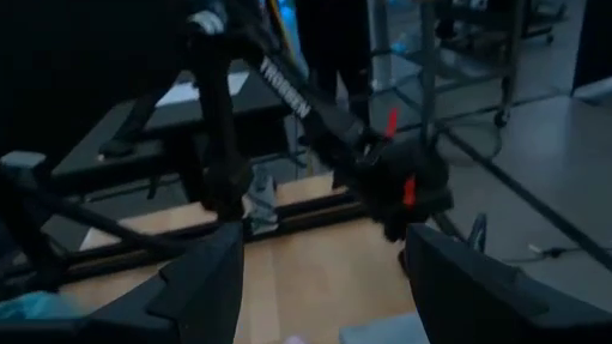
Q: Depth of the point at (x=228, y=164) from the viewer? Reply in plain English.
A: From the lens, the point at (x=228, y=164) is about 62.7 centimeters away.
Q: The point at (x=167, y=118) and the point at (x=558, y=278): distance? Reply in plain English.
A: Going straight from the point at (x=167, y=118) to the point at (x=558, y=278) covers 172.0 centimeters.
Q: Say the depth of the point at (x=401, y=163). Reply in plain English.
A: The distance between the lens and the point at (x=401, y=163) is 50.2 centimeters.
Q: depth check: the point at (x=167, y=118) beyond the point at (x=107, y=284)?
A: Yep.
